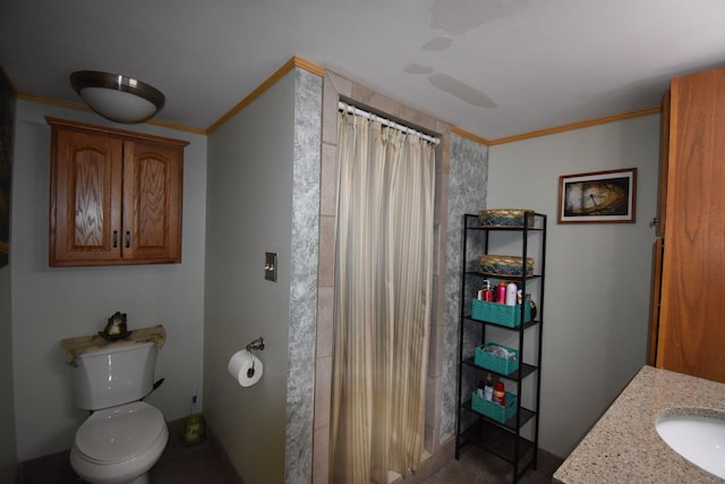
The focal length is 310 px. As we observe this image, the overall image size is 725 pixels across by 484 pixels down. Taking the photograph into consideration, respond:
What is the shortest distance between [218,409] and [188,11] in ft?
7.69

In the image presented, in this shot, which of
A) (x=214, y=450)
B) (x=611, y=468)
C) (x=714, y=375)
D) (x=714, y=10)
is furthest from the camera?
(x=214, y=450)

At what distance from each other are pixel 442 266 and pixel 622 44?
4.63 feet

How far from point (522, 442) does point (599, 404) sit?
63 centimetres

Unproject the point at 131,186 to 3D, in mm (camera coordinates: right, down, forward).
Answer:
(-1500, -361, 1997)

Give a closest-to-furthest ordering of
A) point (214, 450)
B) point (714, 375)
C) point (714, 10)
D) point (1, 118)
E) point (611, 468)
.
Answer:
1. point (611, 468)
2. point (714, 10)
3. point (714, 375)
4. point (1, 118)
5. point (214, 450)

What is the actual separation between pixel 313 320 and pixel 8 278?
1.85 meters

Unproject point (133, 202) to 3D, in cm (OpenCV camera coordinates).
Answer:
(-151, -26, 202)

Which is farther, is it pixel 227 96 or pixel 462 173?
pixel 462 173

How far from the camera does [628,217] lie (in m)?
1.90

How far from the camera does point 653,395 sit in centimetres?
115

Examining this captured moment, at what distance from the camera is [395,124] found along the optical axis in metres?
1.82

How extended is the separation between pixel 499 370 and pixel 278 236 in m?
1.72

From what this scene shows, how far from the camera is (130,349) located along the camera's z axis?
199cm

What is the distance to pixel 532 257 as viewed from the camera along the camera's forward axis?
7.59 feet

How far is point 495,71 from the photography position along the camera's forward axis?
1.46 meters

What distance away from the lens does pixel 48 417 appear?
1.95 meters

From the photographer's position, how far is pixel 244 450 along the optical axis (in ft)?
5.97

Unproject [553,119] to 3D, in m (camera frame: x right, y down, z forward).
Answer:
(1.26, -0.81, 2.02)

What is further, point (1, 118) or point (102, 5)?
point (1, 118)

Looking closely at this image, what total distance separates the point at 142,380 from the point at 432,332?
6.47 feet

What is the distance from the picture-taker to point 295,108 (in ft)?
4.53
